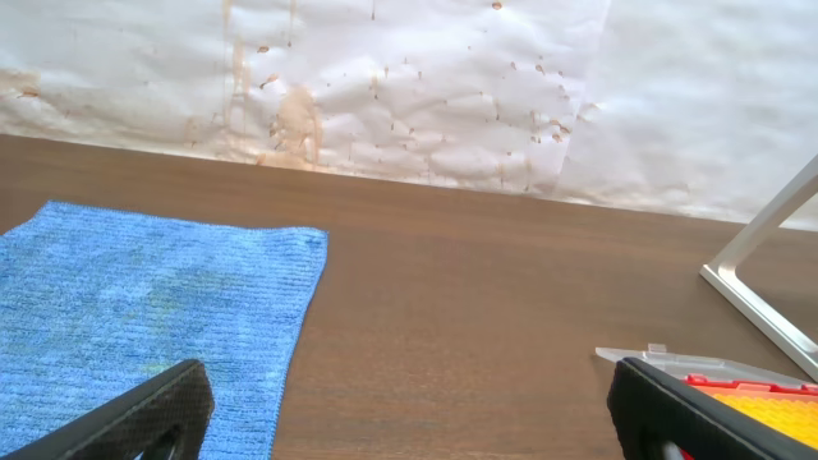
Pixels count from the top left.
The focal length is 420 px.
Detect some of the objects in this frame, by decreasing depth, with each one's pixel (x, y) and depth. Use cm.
- white metal stand: [720, 272]; 47.8 cm
- clear plastic case: [679, 366]; 34.6 cm
- blue cloth: [96, 303]; 32.2 cm

